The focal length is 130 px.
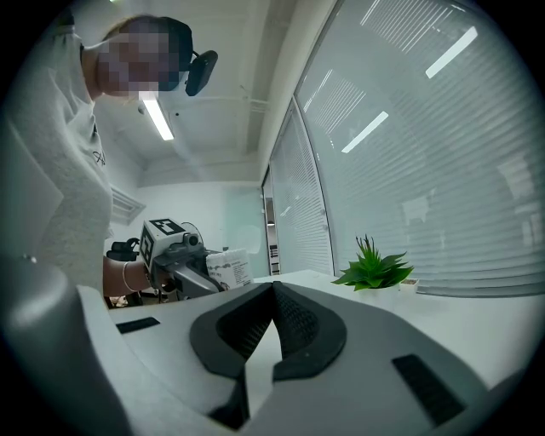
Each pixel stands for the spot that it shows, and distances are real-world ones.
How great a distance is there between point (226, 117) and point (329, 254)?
2.840m

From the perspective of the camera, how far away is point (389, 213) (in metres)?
0.367

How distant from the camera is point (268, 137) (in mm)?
1879

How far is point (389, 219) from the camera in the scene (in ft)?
1.205

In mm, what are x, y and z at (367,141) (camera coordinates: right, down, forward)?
(374, -316, 409)

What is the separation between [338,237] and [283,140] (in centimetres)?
130.9

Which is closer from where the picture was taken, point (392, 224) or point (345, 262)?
point (392, 224)

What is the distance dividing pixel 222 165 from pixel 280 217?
83.26 inches

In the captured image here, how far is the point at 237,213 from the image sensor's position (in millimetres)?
2567

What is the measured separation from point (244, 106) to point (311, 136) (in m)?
1.821

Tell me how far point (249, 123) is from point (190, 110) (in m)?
1.138

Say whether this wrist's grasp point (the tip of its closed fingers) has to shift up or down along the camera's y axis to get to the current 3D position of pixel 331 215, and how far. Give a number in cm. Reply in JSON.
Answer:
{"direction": "up", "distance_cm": 8.0}

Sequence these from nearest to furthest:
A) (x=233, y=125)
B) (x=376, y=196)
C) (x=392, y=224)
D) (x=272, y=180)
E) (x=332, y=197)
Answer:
(x=392, y=224)
(x=376, y=196)
(x=332, y=197)
(x=272, y=180)
(x=233, y=125)

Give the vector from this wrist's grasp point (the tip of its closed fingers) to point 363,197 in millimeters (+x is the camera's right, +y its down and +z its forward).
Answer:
(379, -145, 372)

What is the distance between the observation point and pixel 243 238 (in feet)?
8.170

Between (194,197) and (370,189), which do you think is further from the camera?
(194,197)

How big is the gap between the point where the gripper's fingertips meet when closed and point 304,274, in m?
0.781

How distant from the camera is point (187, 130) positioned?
2.052 metres

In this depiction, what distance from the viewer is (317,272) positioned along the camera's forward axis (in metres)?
0.786

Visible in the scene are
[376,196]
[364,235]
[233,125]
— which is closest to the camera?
[376,196]

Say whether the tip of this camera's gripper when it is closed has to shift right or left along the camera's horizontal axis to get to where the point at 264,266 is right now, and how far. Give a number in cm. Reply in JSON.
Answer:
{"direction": "left", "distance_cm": 19.6}

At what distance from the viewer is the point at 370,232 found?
1.475 ft

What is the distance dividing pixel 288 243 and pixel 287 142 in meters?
1.083

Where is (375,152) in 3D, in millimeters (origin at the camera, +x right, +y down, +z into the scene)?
(384, -260, 388)

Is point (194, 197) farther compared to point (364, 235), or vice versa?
point (194, 197)

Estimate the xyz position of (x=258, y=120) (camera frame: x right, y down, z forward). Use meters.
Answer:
(-0.330, -2.019, 2.236)

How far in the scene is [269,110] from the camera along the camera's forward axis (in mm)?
1735
